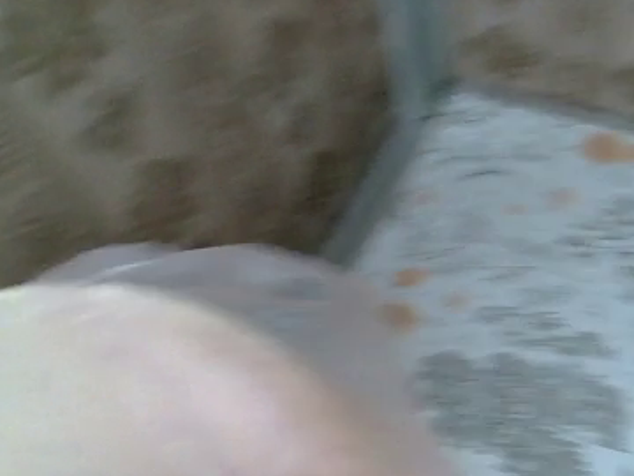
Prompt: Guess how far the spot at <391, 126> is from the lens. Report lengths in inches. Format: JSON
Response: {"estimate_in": 27.7}

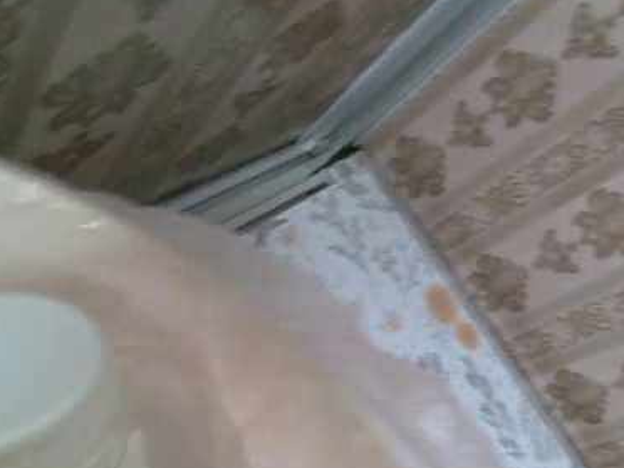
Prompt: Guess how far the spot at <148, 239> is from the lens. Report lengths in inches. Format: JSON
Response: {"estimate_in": 5.0}

